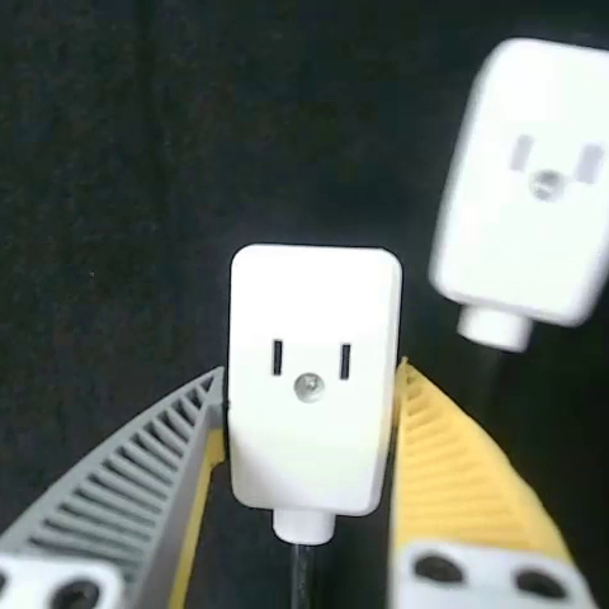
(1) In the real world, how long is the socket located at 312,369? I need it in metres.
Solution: ~0.055 m.
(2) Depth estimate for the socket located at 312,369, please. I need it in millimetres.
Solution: ~106 mm.
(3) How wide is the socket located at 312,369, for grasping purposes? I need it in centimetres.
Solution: ~3.0 cm.
